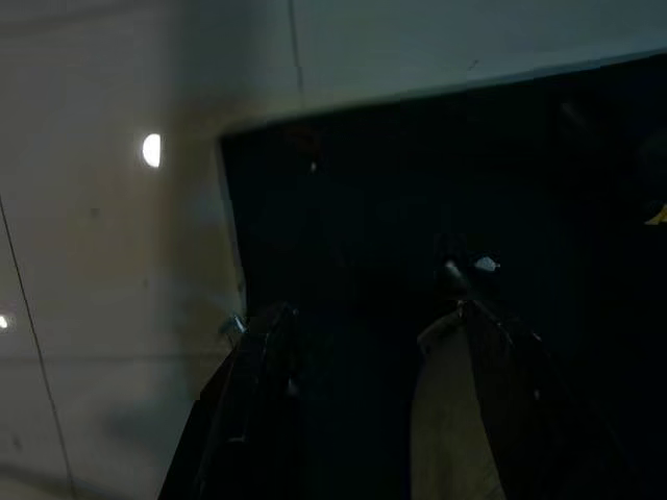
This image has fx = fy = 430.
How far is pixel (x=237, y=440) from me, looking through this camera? approximately 2.7 in
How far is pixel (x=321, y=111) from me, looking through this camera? approximately 22.4 in
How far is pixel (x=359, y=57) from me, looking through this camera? approximately 22.0 in
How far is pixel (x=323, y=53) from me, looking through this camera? approximately 22.3 in
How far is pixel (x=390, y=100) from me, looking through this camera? approximately 21.7 in
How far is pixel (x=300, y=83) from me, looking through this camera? approximately 22.6 in
